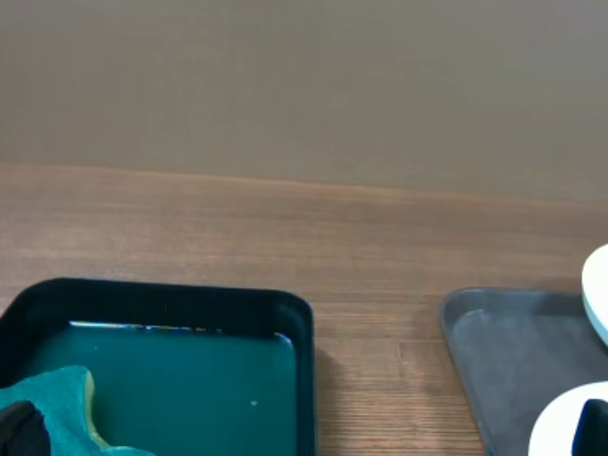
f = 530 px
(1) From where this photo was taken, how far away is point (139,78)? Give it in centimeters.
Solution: Approximately 55.5cm.
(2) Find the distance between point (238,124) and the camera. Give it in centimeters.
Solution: Depth: 58.0cm.
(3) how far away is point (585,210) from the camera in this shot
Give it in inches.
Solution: It's roughly 24.0in from the lens.
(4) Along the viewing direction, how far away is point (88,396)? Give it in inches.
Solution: It's 10.6in away.
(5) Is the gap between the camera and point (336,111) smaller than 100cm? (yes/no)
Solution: Yes.
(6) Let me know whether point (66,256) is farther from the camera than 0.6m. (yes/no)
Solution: No.
